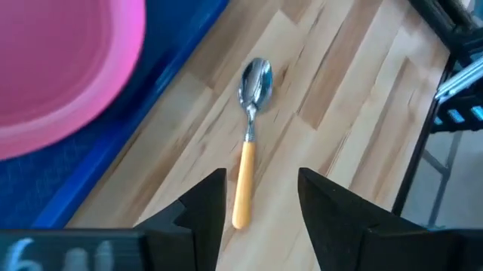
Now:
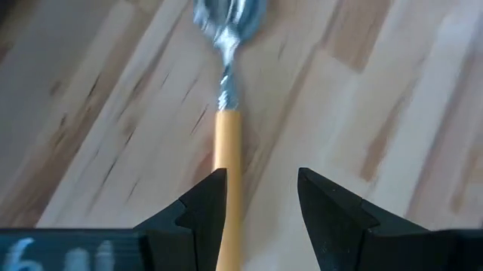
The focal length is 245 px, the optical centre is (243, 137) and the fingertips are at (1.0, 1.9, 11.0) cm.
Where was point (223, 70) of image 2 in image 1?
[248, 123]
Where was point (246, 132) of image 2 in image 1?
[256, 154]
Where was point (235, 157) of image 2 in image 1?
[250, 166]
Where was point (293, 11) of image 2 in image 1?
[284, 97]
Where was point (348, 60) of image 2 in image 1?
[309, 122]
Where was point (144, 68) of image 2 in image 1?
[212, 120]
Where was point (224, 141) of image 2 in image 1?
[245, 157]
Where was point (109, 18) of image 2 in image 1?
[201, 96]
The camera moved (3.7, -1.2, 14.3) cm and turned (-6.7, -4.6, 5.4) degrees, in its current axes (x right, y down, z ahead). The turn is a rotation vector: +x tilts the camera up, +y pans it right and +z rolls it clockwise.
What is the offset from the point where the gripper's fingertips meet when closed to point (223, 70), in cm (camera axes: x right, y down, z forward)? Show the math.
In image 1: (248, 123)
Lens distortion: small
With the camera's turn undone = (248, 123) rotated by (6.7, 4.6, -5.4) degrees = (265, 92)
Parallax in x = 265 − 223 = 42 px
Pixels from centre = 265 − 243 = 22 px
Depth = (focal length × move right − pixels from centre × move ahead) ÷ parallax = (245 × 3.7 − 22 × 14.3) ÷ 42 = (906.5 − 314.6) ÷ 42 = 591.9 ÷ 42 = 14.1 cm
Right of the camera = (x − centre x) × depth ÷ focal length = (223 − 243) × 14.1 ÷ 245 = -1.2 cm
Down from the camera = (y − centre y) × depth ÷ focal length = (70 − 137) × 14.1 ÷ 245 = -3.9 cm
From the fingertips = (right, down, depth) − fingertips = (-1.2, -3.9, 14.1) − (1.0, 1.9, 11.0) = (-2.2, -5.8, 3.1) cm
Between the fingers? no
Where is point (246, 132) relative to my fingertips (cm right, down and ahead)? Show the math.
In image 1: (256, 154)
Lens distortion: small
With the camera's turn undone = (256, 154) rotated by (6.7, 4.6, -5.4) degrees = (276, 123)
Parallax in x = 276 − 246 = 30 px
Pixels from centre = 276 − 243 = 33 px
Depth = (focal length × move right − pixels from centre × move ahead) ÷ parallax = (245 × 3.7 − 33 × 14.3) ÷ 30 = (906.5 − 471.9) ÷ 30 = 434.6 ÷ 30 = 14.5 cm
Right of the camera = (x − centre x) × depth ÷ focal length = (246 − 243) × 14.5 ÷ 245 = 0.2 cm
Down from the camera = (y − centre y) × depth ÷ focal length = (132 − 137) × 14.5 ÷ 245 = -0.3 cm
From the fingertips = (right, down, depth) − fingertips = (0.2, -0.3, 14.5) − (1.0, 1.9, 11.0) = (-0.8, -2.2, 3.5) cm
Between the fingers? no
